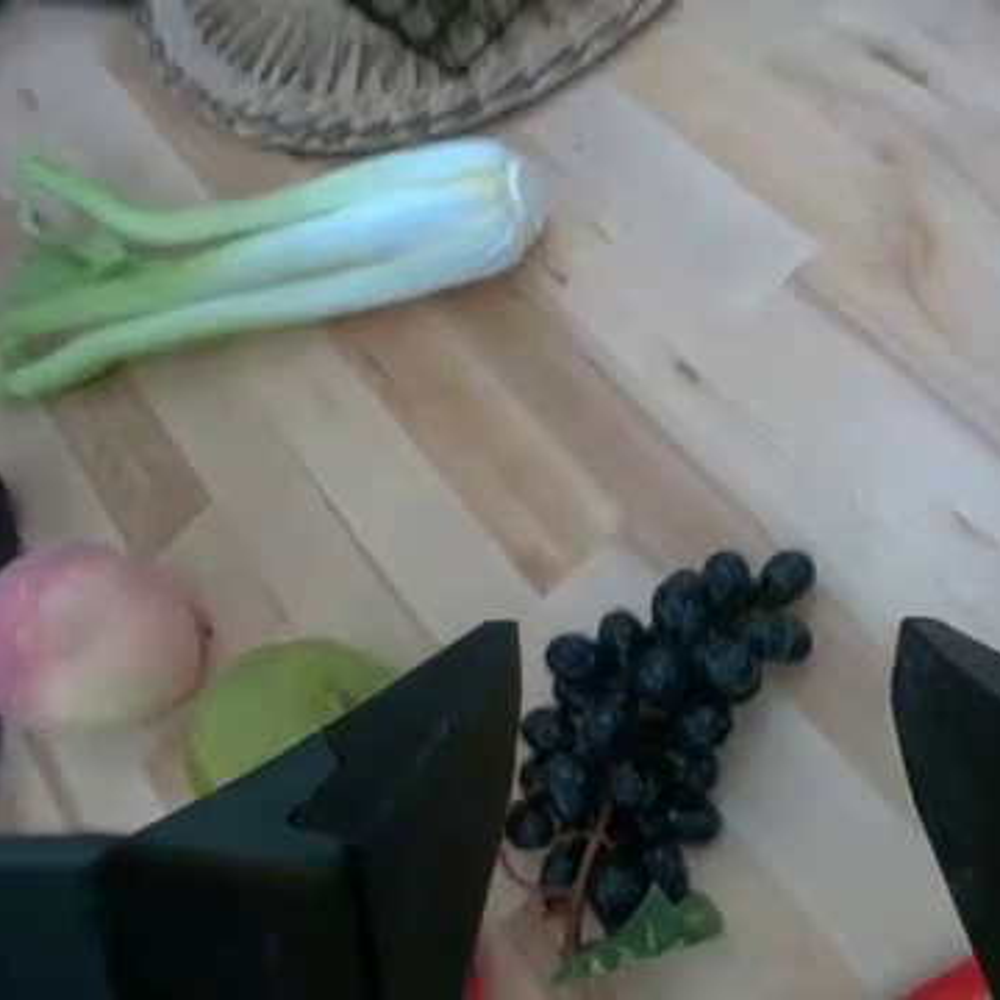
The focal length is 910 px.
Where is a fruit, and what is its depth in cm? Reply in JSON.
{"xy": [293, 684], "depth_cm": 30.5}
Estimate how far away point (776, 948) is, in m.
0.293
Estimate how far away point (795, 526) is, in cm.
33.1
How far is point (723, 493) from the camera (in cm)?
34.2
